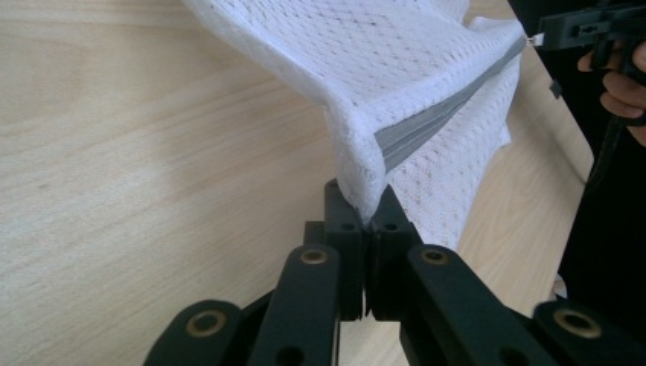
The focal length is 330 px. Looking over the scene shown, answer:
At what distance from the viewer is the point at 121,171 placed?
4.48 inches

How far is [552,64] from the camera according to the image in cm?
53.5

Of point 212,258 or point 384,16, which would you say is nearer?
point 212,258

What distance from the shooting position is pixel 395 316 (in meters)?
0.08

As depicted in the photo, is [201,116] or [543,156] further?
[543,156]

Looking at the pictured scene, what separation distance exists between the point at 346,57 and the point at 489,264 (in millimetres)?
178

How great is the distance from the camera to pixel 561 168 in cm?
41.2

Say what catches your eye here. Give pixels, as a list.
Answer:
- zipper [434, 115]
- mesh [396, 69]

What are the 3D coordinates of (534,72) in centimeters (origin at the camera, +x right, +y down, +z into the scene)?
(31.1, -16.1, 47.9)

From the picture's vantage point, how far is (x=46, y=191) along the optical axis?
100 mm

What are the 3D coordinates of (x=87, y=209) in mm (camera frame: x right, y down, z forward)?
(-75, 9, 105)

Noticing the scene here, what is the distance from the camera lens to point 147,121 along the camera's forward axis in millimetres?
124

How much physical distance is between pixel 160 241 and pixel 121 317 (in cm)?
2.6

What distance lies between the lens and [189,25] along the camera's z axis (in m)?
0.15

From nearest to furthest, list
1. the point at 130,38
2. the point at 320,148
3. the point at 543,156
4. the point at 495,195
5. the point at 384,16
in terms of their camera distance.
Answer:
the point at 130,38, the point at 320,148, the point at 384,16, the point at 495,195, the point at 543,156

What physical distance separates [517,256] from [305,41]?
0.24 meters

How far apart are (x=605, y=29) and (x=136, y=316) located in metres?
0.32

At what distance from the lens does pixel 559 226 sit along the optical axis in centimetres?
34.7
